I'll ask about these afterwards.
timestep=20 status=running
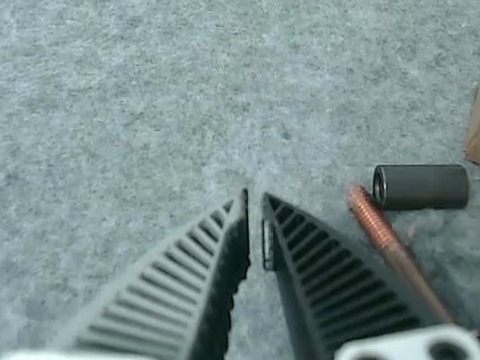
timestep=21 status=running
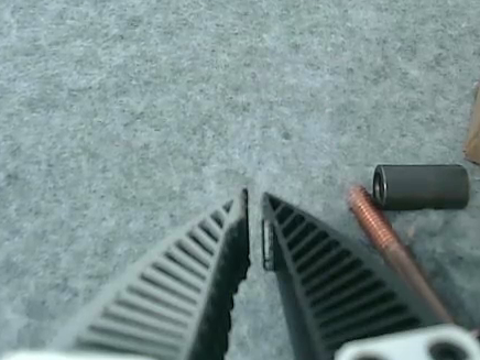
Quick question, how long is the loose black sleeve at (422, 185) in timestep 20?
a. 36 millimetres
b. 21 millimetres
a
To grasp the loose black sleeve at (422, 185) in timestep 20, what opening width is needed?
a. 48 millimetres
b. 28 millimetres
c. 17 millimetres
c
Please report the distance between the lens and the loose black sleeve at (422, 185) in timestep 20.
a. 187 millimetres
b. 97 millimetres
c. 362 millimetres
a
